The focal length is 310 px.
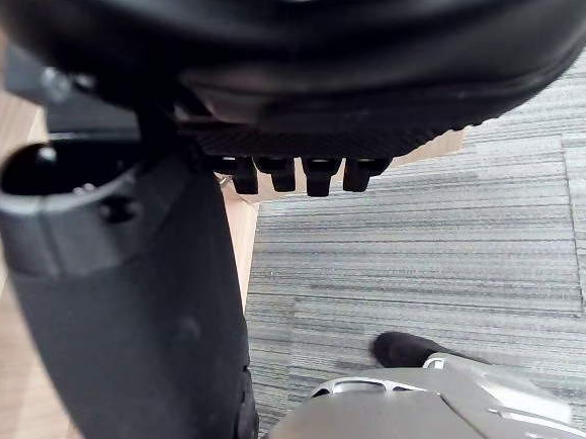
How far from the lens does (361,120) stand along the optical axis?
0.060 meters

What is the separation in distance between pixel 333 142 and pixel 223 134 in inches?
0.97

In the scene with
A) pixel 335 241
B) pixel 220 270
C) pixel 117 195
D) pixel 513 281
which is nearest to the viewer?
pixel 117 195

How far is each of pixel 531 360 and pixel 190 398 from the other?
0.608 m

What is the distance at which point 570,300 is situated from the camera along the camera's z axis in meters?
0.478

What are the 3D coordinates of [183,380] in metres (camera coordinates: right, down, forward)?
(-0.022, 0.033, 0.061)

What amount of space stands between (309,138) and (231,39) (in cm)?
2.7

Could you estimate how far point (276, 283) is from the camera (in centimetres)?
67.5

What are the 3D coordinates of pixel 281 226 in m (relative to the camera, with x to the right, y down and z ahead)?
(-0.025, 0.016, 0.715)

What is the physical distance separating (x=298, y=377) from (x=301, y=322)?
106 mm

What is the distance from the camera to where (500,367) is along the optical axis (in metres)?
0.484

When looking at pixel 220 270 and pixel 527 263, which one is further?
pixel 527 263

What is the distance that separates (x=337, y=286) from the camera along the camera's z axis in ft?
2.045

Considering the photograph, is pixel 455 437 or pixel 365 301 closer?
pixel 455 437

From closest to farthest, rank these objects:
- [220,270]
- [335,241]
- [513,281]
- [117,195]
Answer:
[117,195] → [220,270] → [513,281] → [335,241]

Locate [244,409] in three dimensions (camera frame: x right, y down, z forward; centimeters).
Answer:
(-1.3, 5.2, 8.2)

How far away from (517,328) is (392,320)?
0.202 metres

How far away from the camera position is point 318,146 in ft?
0.239

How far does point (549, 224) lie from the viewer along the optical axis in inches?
20.62

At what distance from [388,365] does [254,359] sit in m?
0.277

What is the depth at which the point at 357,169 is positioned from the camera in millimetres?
128

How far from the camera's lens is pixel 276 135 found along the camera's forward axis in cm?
6.4

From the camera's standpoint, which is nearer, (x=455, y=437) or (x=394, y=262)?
(x=455, y=437)
